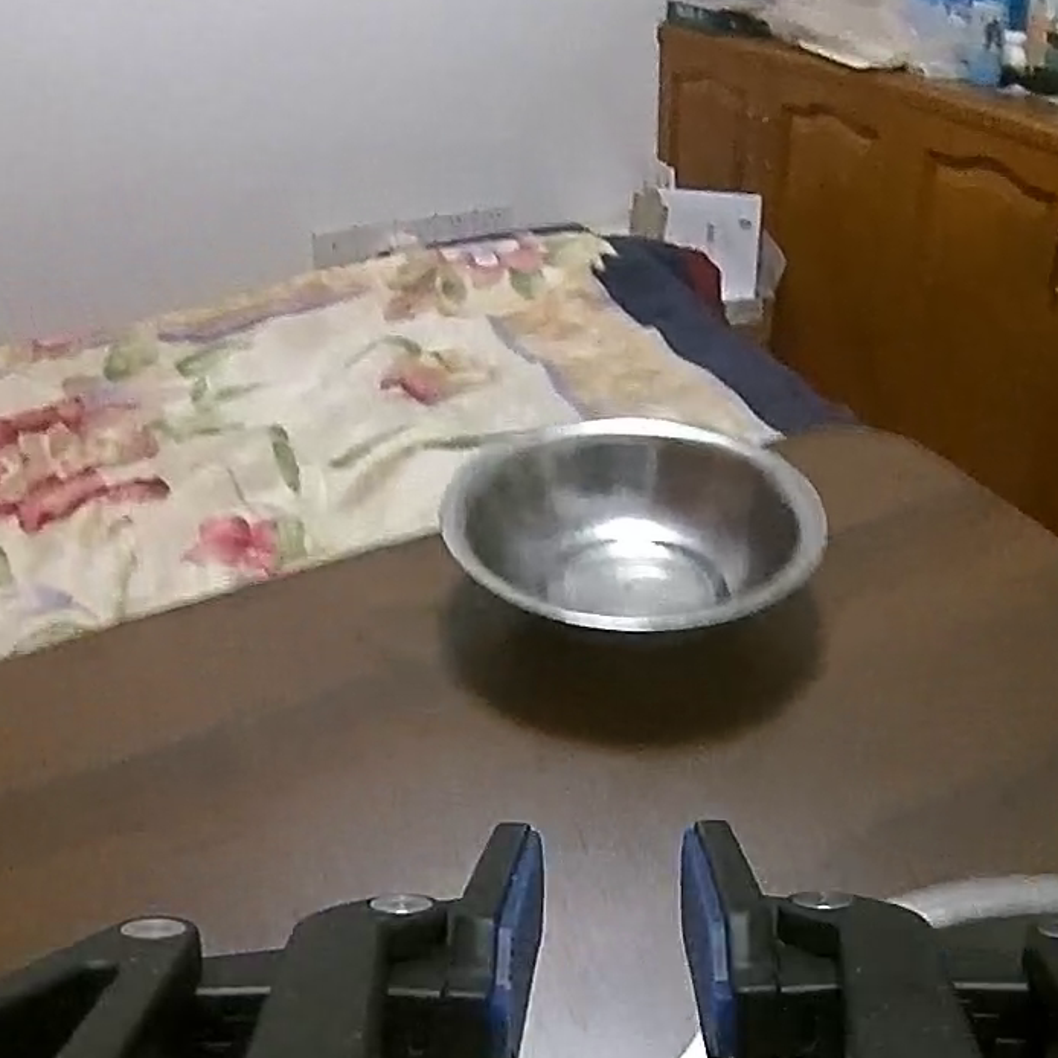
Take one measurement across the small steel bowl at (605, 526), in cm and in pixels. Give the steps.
Real span ≈ 13.3 cm
Edge pixels: (441, 526), (825, 526)
Span in pixels = 825 − 441 = 384 px
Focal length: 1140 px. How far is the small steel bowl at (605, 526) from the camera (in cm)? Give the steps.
Distance = focal length × real span ÷ span in pixels = 1140 × 13.3 ÷ 384 = 39.5 cm
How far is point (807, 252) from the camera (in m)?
1.980
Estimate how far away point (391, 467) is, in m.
1.055
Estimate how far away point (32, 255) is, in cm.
180.8
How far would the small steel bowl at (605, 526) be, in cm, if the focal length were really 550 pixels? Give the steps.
Distance = focal length × real span ÷ span in pixels = 550 × 13.3 ÷ 384 = 19.0 cm
